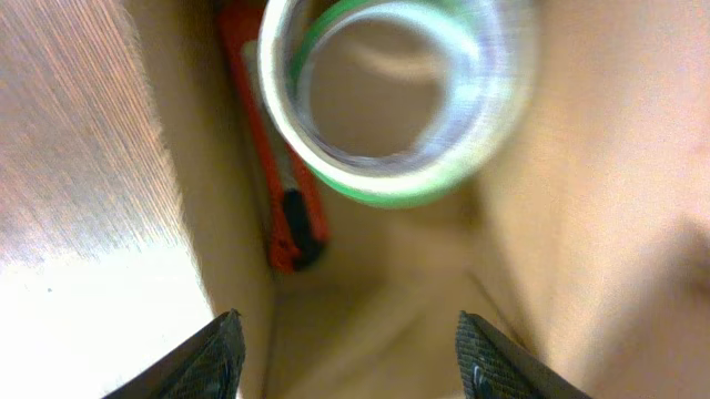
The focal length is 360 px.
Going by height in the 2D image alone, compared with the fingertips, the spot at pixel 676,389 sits lower.
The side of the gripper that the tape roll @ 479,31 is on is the right.
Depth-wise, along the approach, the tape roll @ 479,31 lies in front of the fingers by 3 inches.
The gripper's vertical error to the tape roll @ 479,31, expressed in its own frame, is 3 inches up.
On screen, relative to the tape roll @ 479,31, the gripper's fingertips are lower.
